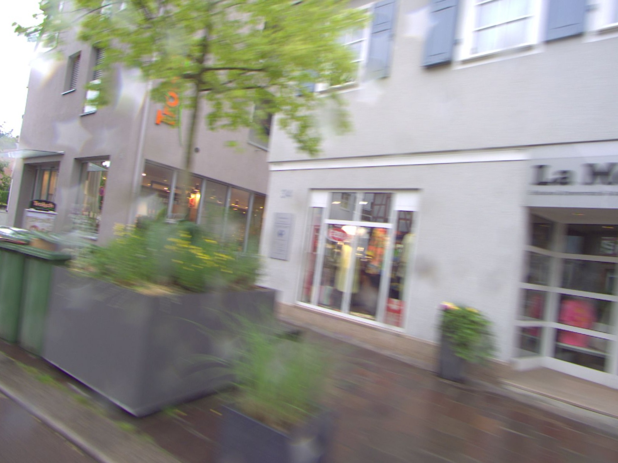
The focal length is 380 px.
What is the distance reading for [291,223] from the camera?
755 centimetres

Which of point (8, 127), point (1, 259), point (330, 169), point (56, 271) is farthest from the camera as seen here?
point (8, 127)

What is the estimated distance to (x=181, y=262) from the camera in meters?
3.14

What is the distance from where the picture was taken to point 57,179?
50.0 feet

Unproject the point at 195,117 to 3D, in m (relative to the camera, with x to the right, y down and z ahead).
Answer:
(-1.10, -1.06, 3.75)

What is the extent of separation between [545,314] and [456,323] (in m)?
2.44

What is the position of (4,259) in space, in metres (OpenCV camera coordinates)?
(-3.13, 0.28, 4.01)

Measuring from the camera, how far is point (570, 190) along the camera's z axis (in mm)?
4525

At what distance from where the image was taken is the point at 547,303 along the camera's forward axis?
5899 mm

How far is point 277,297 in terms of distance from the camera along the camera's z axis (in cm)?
754

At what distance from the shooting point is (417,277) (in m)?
5.66

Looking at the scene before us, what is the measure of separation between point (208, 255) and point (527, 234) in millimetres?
4032

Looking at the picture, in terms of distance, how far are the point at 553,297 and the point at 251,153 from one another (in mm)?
10898

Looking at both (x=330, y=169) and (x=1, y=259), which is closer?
(x=1, y=259)

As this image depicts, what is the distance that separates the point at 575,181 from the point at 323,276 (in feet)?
15.6

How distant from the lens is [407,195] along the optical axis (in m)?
6.00

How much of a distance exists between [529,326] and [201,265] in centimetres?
462

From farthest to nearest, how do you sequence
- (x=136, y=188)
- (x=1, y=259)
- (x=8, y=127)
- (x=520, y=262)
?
(x=8, y=127) → (x=136, y=188) → (x=520, y=262) → (x=1, y=259)

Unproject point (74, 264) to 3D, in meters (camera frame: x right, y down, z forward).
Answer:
(-2.15, 0.29, 3.56)

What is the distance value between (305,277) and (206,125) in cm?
365

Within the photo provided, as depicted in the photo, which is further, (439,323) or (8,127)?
(8,127)

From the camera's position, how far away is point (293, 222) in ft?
24.6

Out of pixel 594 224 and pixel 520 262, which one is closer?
pixel 520 262
